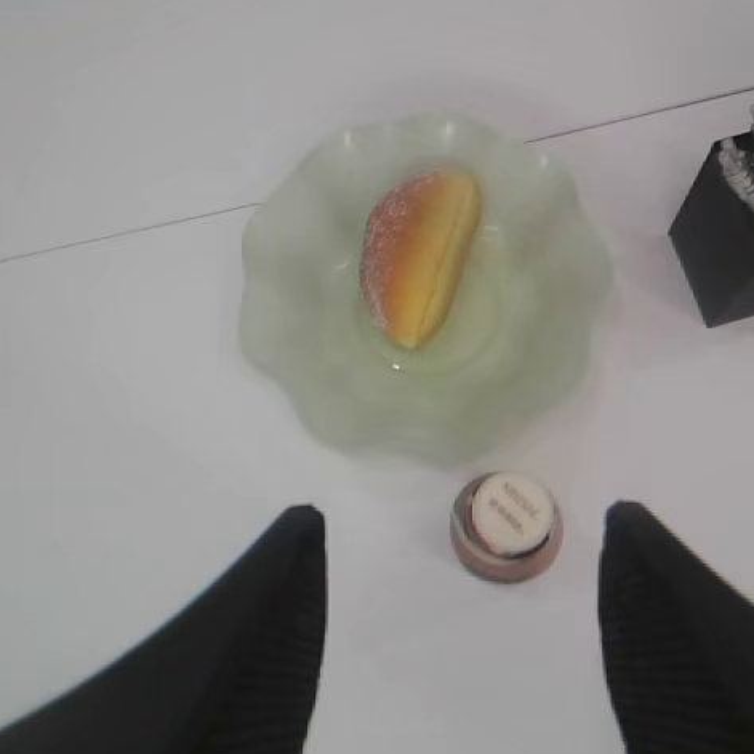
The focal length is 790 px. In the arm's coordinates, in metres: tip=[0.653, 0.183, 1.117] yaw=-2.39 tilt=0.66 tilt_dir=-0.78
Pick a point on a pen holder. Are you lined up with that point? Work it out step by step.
Pen holder: at (737, 279)
Going straight down, the gripper lands at: (472, 584)
Offset right in the picture: about 0.145 m
Offset up in the picture: about 0.159 m
Picture right, in the arm's axes = (cos(yaw), sin(yaw)) = (cos(-2.39), sin(-2.39)) = (-0.731, -0.683)
Picture up, in the arm's axes = (-sin(yaw), cos(yaw)) = (0.683, -0.731)
Move = offset right * picture right + offset up * picture up = 0.145 * (-0.731, -0.683) + 0.159 * (0.683, -0.731) = (0.003, -0.215) m
Goal = tip + move = (0.653, 0.183) + (0.003, -0.215) = (0.656, -0.032) m
Distance to move = sqrt(0.003^2 + (-0.215)^2) = 0.215 m
Lined up (within 0.02 m)? 0.215 >= 0.02, so no
